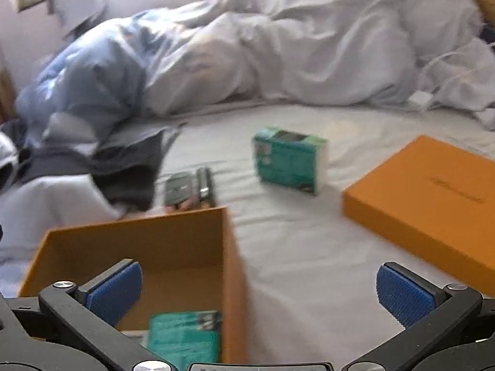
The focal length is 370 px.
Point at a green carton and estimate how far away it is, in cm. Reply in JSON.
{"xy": [289, 160], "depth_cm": 66.6}
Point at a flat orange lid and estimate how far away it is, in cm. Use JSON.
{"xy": [446, 203], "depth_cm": 52.7}
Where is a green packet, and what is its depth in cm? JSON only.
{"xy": [185, 334], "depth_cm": 40.4}
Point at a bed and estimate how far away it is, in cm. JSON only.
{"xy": [303, 240], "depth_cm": 58.6}
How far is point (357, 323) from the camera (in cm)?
44.0
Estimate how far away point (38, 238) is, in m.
0.647
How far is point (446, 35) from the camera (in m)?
0.953
